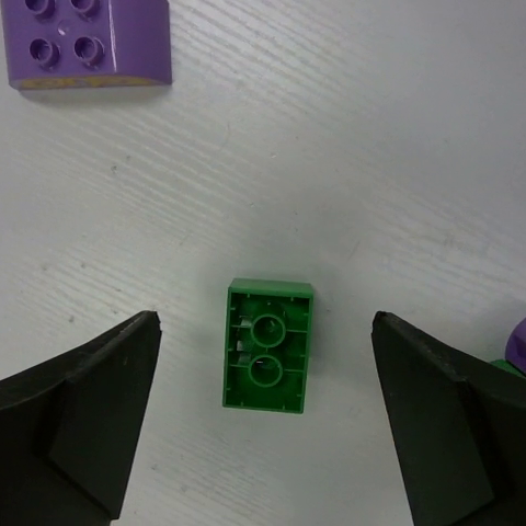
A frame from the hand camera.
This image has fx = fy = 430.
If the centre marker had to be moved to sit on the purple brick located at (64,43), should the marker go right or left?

left

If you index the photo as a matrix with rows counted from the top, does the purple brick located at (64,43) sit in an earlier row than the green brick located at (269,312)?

yes

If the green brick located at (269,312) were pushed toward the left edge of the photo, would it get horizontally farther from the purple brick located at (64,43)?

no

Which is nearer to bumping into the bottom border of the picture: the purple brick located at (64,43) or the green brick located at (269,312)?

the green brick

